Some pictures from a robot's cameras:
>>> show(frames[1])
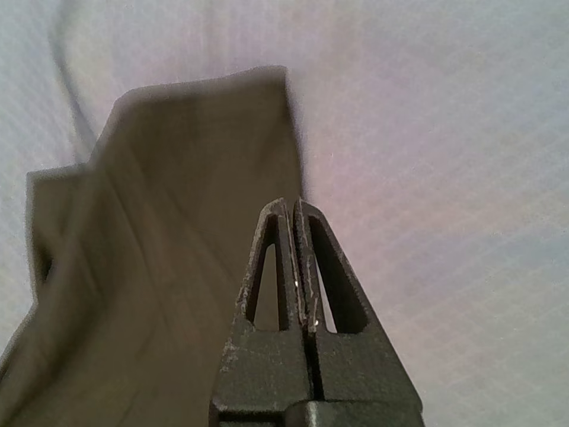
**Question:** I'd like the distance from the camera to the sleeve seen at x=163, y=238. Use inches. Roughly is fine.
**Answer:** The depth is 7 inches.

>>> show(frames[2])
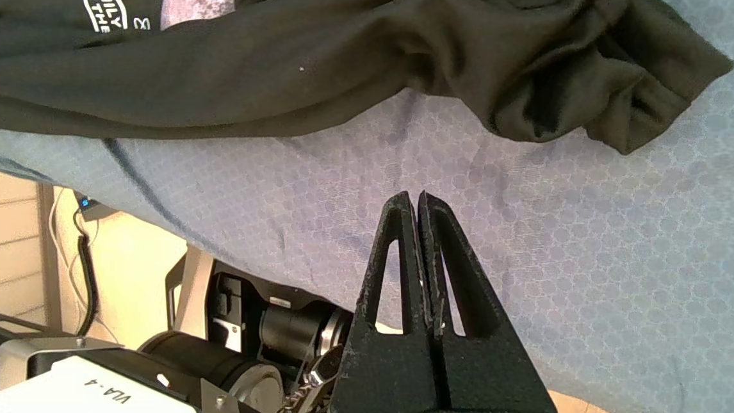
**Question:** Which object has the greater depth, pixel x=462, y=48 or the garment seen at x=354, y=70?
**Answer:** Farther: the garment seen at x=354, y=70

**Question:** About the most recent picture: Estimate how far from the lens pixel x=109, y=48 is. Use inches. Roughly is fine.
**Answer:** 9 inches or so.

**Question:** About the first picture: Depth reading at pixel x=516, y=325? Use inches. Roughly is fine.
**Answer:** I'd say 6 inches.

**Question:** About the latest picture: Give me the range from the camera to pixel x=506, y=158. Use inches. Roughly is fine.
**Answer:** Depth: 7 inches.

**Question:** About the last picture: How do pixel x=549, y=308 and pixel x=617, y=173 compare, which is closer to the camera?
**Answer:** It's pixel x=617, y=173.

